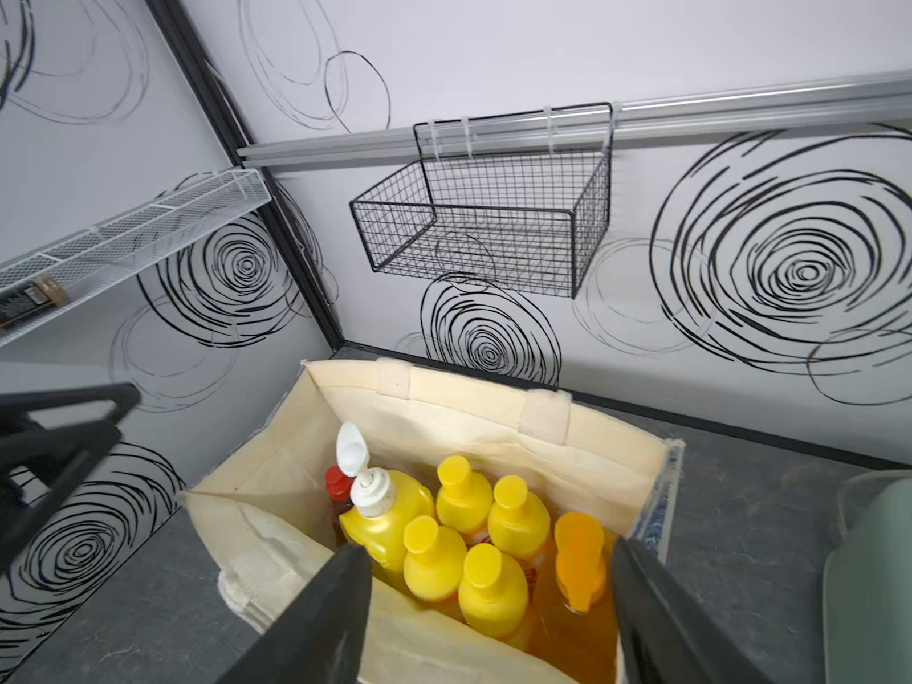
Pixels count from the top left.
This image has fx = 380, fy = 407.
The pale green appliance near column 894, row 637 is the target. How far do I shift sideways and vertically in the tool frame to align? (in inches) right 11.6 in / down 8.6 in
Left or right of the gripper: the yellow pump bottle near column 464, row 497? left
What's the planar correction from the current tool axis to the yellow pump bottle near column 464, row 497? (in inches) left 0.9 in / down 6.8 in
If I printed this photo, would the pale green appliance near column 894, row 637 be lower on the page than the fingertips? yes
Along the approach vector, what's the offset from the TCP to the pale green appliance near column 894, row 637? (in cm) 10.0 cm
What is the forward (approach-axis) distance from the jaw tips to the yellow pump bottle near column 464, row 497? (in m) 0.176 m
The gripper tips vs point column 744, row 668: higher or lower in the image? higher
